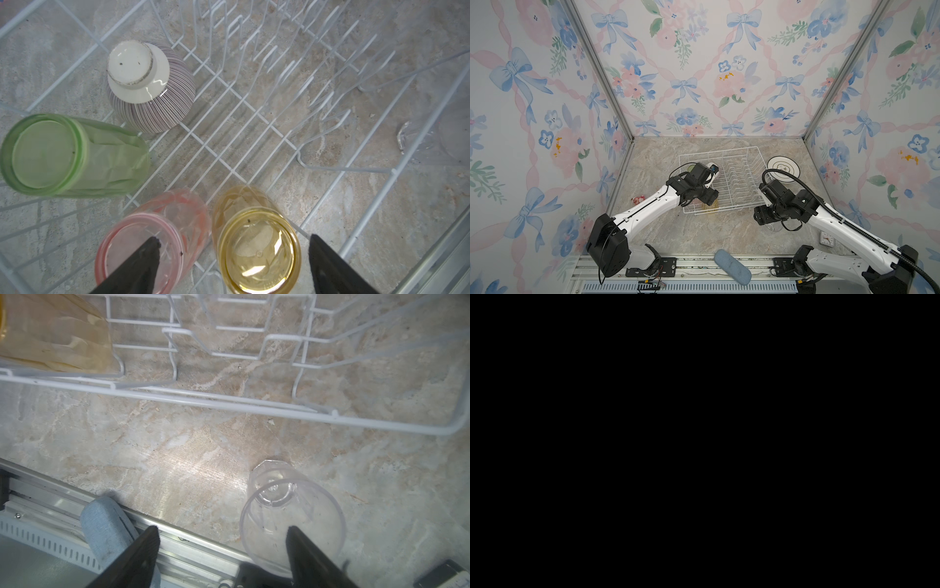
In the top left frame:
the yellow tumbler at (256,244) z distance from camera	13 centimetres
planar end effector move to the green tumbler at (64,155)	left by 13 centimetres, up by 3 centimetres
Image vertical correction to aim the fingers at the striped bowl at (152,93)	up
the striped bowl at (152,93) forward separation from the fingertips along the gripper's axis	13 centimetres
